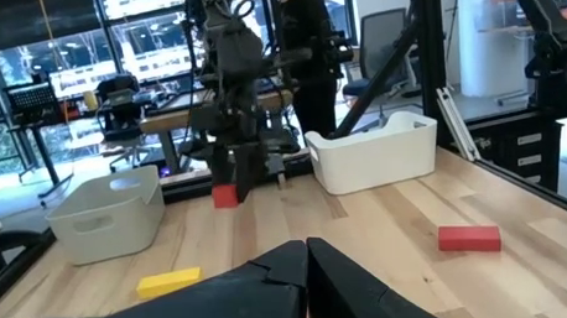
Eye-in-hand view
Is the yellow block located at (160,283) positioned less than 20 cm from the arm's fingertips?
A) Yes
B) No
B
